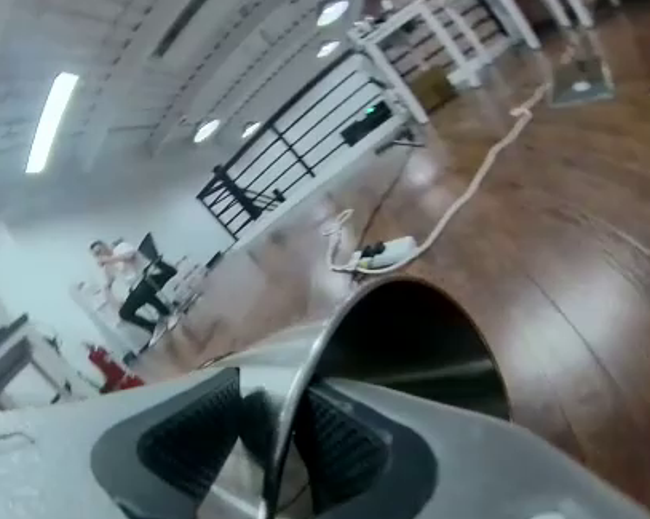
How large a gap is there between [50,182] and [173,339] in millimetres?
3162

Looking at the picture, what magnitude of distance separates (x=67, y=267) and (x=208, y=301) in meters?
2.136

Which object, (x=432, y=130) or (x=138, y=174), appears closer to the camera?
(x=432, y=130)

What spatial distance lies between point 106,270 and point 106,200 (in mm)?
1760

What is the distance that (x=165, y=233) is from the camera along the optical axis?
3560 millimetres

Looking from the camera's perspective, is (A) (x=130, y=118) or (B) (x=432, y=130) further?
(A) (x=130, y=118)

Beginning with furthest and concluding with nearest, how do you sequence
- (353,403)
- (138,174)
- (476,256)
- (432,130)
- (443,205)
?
(138,174) → (432,130) → (443,205) → (476,256) → (353,403)

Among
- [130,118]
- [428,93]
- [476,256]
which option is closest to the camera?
[476,256]

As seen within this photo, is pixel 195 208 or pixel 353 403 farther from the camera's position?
pixel 195 208

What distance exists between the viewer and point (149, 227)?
130.15 inches

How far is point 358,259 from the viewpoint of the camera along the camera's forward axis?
708 mm

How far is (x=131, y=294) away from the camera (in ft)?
6.247

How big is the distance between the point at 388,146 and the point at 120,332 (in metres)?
3.349

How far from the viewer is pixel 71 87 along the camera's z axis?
107.1cm

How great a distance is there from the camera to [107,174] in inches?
113.66

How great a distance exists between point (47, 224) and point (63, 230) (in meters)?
0.236

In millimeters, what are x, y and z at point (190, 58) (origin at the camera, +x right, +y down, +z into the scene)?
(-2025, -3352, 2804)

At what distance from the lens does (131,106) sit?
2.615 metres

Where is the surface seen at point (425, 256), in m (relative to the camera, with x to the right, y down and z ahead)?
(0.241, -0.007, 0.578)

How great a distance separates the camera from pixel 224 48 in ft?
10.110

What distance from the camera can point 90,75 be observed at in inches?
60.00

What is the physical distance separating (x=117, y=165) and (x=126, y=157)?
0.349 m

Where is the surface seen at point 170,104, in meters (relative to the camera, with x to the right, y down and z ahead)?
(-2.820, -3.011, 3.452)
